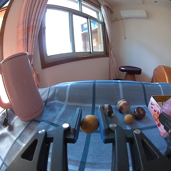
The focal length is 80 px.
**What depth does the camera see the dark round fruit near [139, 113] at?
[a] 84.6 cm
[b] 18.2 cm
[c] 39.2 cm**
b

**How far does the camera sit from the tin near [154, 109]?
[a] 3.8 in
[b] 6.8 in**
b

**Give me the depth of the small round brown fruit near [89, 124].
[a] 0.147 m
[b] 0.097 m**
b

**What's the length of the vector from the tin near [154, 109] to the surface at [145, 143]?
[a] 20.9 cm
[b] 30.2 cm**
a

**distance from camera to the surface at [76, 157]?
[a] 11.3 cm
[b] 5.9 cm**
a

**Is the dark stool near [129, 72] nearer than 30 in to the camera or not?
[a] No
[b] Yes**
a

